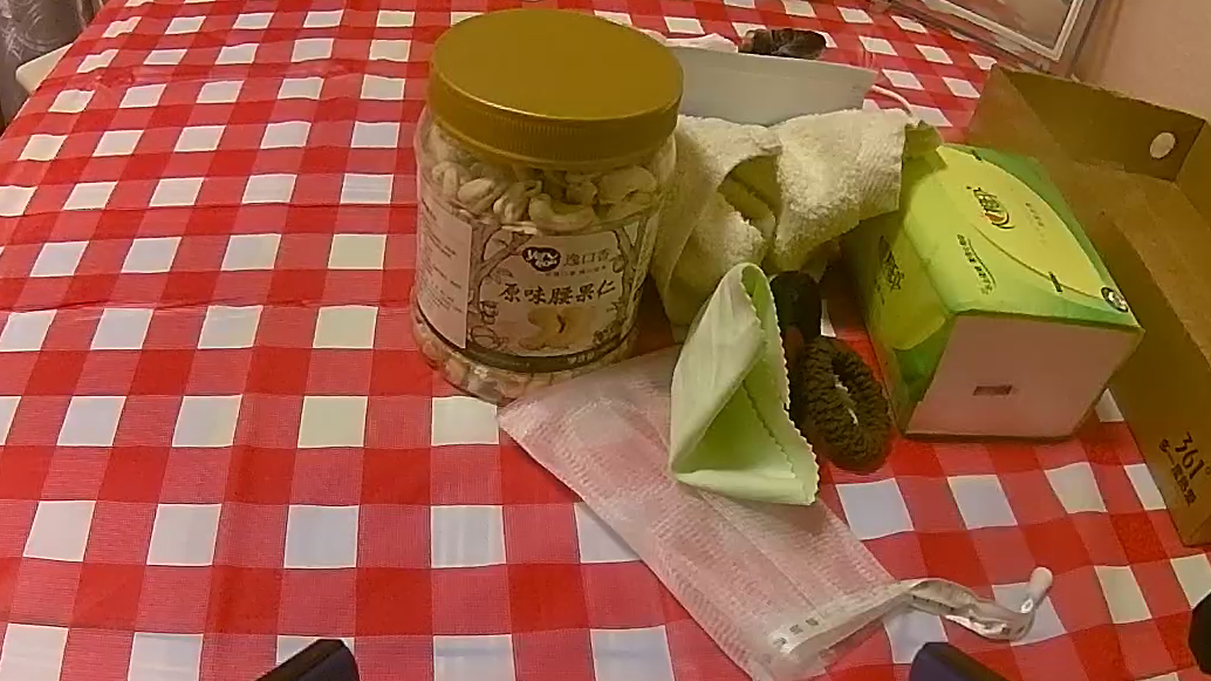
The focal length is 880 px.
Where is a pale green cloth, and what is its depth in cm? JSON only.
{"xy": [739, 443], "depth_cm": 31.3}
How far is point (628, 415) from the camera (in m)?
0.359
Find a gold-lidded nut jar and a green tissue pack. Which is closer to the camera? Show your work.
Gold-lidded nut jar: at (544, 136), depth ≈ 27.4 cm
Green tissue pack: at (999, 321), depth ≈ 32.2 cm
Compare the depths: 27.4 < 32.2
Closer: gold-lidded nut jar
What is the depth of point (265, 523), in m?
0.310
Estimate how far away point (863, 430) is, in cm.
35.9
